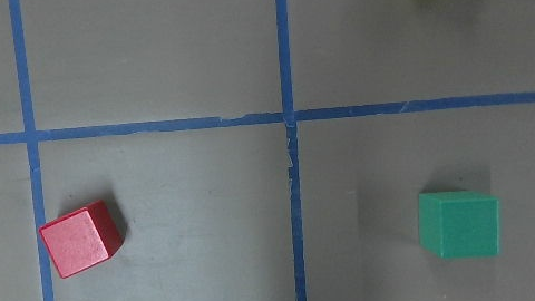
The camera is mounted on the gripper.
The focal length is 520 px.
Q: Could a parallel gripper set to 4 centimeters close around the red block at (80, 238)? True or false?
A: false
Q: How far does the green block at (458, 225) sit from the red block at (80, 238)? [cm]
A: The distance of the red block at (80, 238) from the green block at (458, 225) is about 31.6 centimeters.
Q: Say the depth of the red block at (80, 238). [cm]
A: The estimated depth of the red block at (80, 238) from the camera is 44.0 centimeters.
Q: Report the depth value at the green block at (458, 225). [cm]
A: The distance from the camera to the green block at (458, 225) comes out to 42.7 centimeters.
